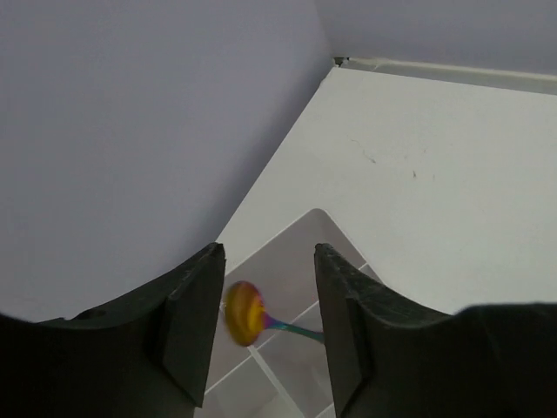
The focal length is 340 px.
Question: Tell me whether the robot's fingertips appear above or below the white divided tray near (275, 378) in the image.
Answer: above

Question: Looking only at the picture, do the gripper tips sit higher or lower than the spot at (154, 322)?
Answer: higher

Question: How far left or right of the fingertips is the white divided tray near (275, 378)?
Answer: right: 0.2 cm

